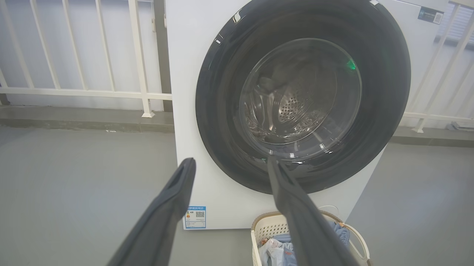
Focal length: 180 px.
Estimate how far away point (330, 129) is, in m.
0.48
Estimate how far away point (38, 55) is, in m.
0.93
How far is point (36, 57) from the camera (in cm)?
93.1
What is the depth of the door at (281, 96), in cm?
38.2
